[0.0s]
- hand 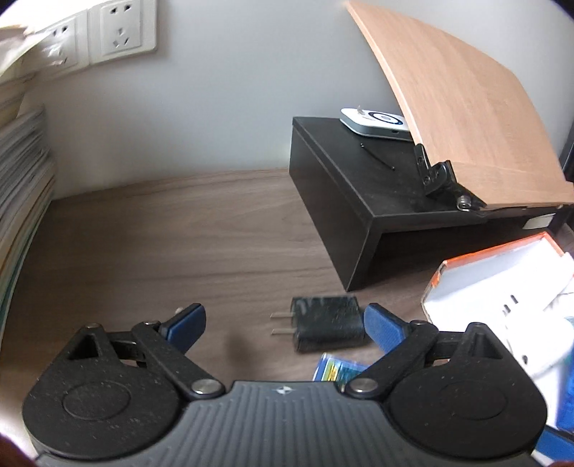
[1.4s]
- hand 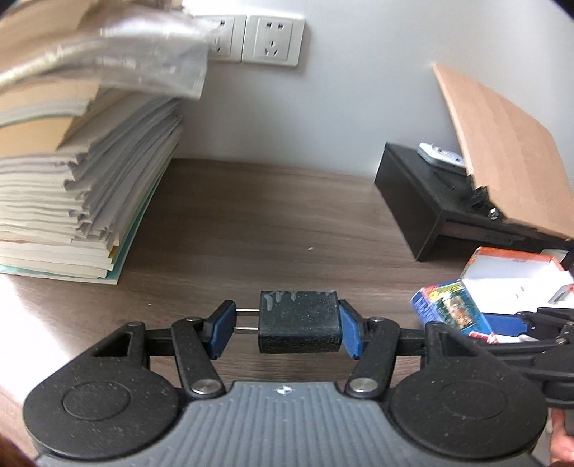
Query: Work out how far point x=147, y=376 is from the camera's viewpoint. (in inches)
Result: approx. 2.3 inches
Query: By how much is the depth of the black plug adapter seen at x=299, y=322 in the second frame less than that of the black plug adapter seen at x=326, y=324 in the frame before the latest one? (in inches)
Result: 1.2 inches
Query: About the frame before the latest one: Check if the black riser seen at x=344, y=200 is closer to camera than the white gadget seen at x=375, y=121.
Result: yes
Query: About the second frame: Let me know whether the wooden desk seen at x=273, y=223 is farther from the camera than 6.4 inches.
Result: yes
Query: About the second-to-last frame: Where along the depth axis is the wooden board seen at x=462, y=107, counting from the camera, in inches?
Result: approx. 7.8 inches
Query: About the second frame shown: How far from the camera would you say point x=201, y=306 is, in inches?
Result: approx. 8.4 inches
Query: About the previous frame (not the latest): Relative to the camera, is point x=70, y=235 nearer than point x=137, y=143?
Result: yes
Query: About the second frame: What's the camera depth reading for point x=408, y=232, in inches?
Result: approx. 12.4 inches
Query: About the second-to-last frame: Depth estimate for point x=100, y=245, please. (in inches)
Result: approx. 8.7 inches
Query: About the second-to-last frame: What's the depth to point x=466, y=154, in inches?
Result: approx. 7.2 inches
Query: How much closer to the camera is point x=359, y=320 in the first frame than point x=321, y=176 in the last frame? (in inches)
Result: 10.2 inches
